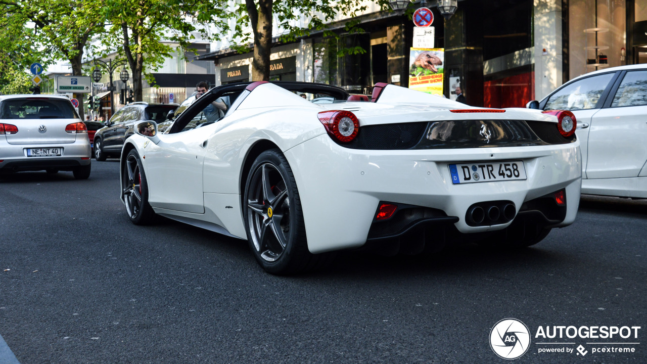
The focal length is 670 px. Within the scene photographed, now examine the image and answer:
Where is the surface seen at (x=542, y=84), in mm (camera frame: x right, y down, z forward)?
(5556, -2480, 16969)

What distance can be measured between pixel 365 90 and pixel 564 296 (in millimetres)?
20553

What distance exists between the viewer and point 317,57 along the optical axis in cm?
2641

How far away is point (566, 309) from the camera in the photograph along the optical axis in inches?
128

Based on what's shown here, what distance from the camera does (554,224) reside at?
13.5ft

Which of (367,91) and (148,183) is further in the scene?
(367,91)

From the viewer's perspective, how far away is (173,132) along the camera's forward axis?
5.62 m

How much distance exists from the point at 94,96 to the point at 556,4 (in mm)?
47283

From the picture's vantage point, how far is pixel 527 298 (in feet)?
11.4

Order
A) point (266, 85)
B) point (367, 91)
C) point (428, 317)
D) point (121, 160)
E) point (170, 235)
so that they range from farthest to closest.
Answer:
point (367, 91) → point (121, 160) → point (170, 235) → point (266, 85) → point (428, 317)

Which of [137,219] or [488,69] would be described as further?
[488,69]

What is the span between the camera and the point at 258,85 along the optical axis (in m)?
4.72

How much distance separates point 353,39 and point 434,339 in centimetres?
2219

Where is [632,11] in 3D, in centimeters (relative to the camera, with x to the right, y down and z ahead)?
(703, -388, 1522)

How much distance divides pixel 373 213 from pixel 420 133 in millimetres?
518

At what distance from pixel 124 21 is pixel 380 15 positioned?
9893 millimetres

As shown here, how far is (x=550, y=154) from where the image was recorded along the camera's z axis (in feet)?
13.0

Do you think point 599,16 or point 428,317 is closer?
point 428,317

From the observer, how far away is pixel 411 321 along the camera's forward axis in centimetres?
311

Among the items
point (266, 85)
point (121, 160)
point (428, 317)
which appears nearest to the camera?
point (428, 317)

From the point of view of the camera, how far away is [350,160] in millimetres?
3484

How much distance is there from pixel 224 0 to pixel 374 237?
18089mm

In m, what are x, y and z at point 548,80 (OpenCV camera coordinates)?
(5.64, -2.54, 16.80)
